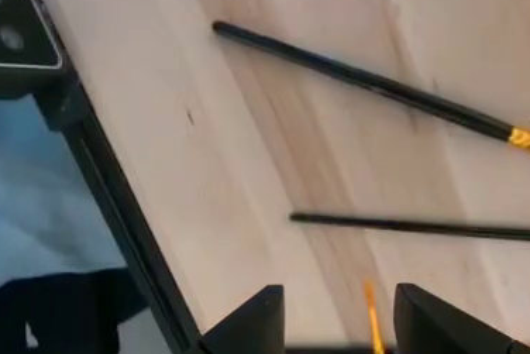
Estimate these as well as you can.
**Question:** Straight-line from the fingertips, is the black frame rail at (126, 219) further than 6.4 cm away?
(A) No
(B) Yes
**Answer:** B

**Question:** Holding the camera still, in which sideways direction must the fan brush at (492, 233) be moved to be centred in the image?
(A) left
(B) right
**Answer:** A

**Question:** If the gripper travels 20 cm the way it's pointing, do its fingertips stop short of the point level with the fan brush at (492, 233)?
(A) Yes
(B) No
**Answer:** B

